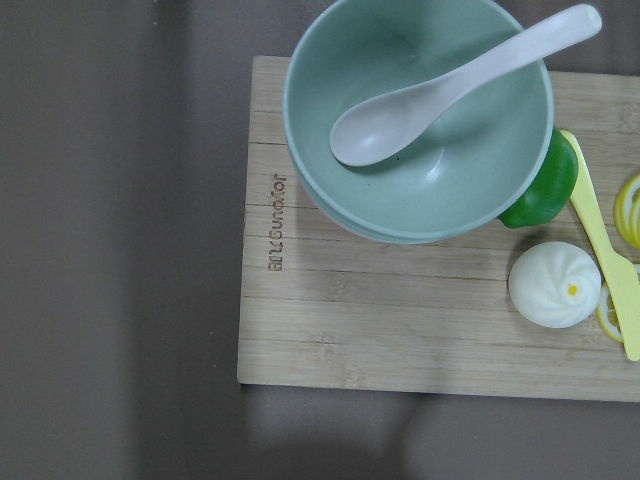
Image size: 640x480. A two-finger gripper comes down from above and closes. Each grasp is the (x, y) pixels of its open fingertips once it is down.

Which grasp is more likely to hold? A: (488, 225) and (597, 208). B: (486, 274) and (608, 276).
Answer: B

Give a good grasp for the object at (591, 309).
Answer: [[535, 337], [560, 227]]

